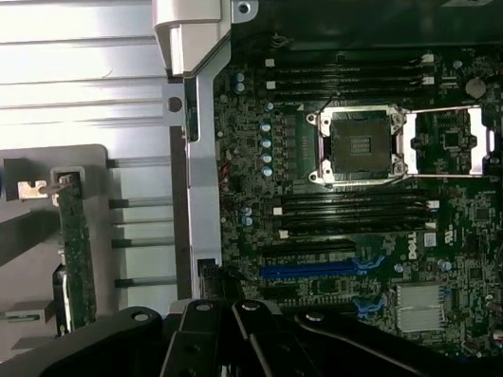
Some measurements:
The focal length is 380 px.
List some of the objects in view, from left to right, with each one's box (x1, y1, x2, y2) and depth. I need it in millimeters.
- gray plastic part: [5, 300, 55, 323], 341 mm
- gray plastic part: [11, 336, 54, 355], 348 mm
- green circuit board: [58, 173, 96, 331], 312 mm
- blue plastic part: [259, 256, 384, 279], 353 mm
- blue plastic part: [353, 297, 386, 318], 350 mm
- white square component: [424, 233, 437, 248], 359 mm

